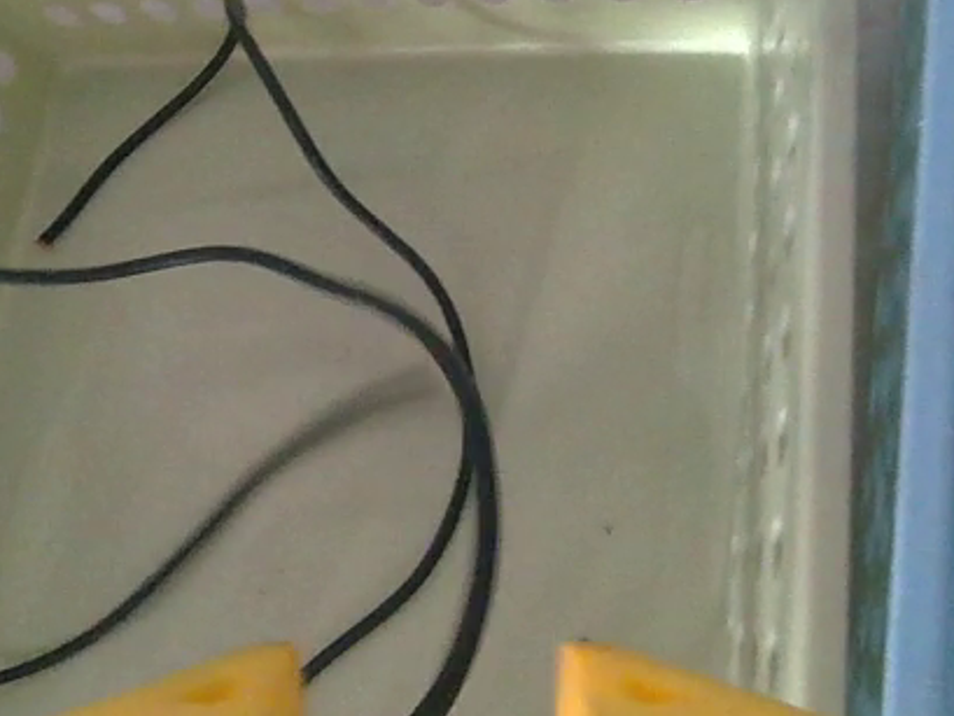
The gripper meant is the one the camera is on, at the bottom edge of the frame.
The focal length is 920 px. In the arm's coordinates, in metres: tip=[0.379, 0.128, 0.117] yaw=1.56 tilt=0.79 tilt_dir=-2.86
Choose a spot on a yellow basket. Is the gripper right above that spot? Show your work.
Yellow basket: at (577, 71)
Where the gripper would land: (568, 658)
Gap right in the picture ≈ 0.010 m
Gap up in the picture ≈ 0.134 m
Picture right, in the arm's axes = (cos(yaw), sin(yaw)) = (cos(1.56), sin(1.56)) = (0.011, 1.000)
Picture up, in the arm's axes = (-sin(yaw), cos(yaw)) = (-1.000, 0.011)
Move = gap right · picture right + gap up · picture up = 0.010 · (0.011, 1.000) + 0.134 · (-1.000, 0.011) = (-0.134, 0.011) m
Target = tip + move = (0.379, 0.128) + (-0.134, 0.011) = (0.245, 0.139) m
Distance to move = √((-0.134)² + 0.011²) = 0.134 m
Lined up (within 0.02 m)? 0.134 ≥ 0.02, so no
